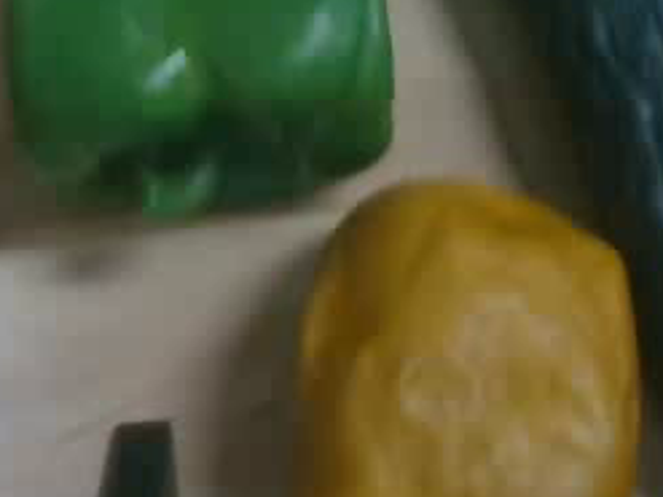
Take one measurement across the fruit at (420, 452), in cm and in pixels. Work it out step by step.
Physical span ≈ 5.0 cm
Endpoints: (294, 448), (638, 459)
Span in the image = √((638 - 294)² + (459 - 448)²) = 344 px
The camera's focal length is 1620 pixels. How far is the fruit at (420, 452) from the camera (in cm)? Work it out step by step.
Depth = focal length × physical span / span in the image = 1620 × 5.0 / 344 = 23.5 cm
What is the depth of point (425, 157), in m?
0.293
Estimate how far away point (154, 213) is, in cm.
26.2
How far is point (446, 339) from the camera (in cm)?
23.6
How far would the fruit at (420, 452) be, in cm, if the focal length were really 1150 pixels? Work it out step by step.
Depth = focal length × physical span / span in the image = 1150 × 5.0 / 344 = 16.7 cm
